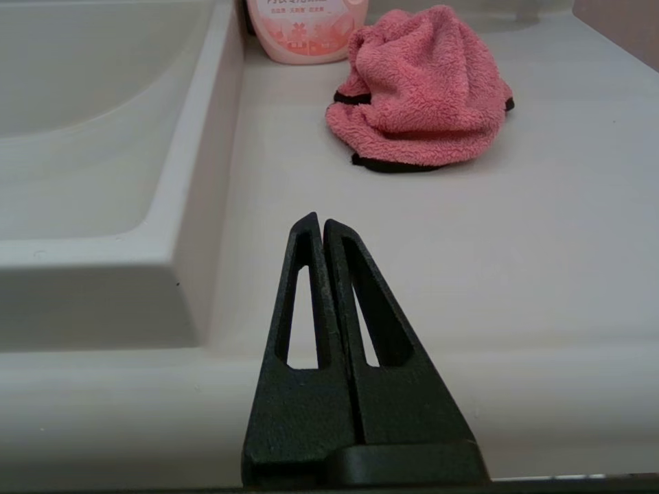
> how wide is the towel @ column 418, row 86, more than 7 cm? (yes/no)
yes
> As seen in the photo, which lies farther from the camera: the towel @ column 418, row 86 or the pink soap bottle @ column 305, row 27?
the pink soap bottle
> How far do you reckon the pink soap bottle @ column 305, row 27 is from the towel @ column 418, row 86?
16.3 cm
